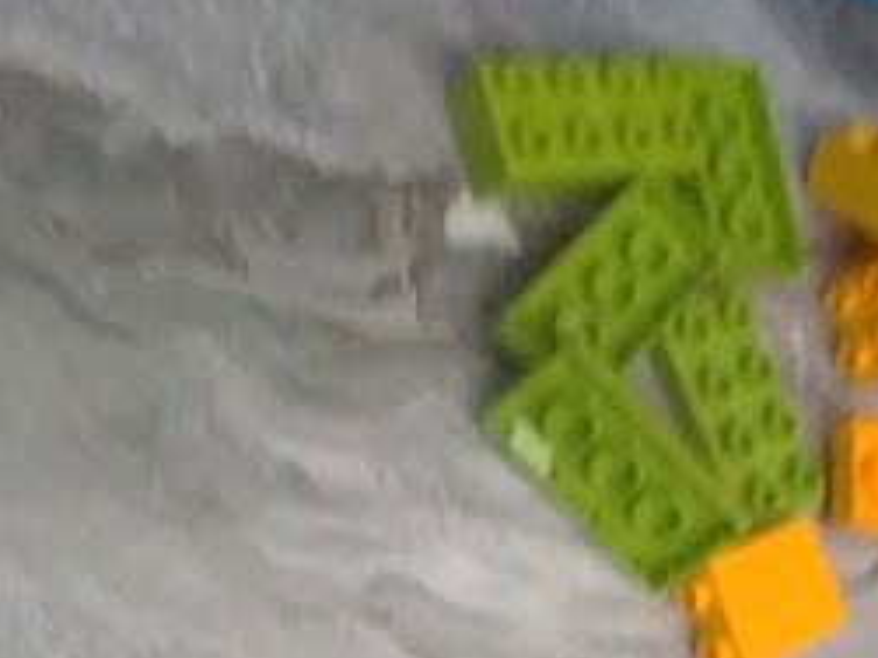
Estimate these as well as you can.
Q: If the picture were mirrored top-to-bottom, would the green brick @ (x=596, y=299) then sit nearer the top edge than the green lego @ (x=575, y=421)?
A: no
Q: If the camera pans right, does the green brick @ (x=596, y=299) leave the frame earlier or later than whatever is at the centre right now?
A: later
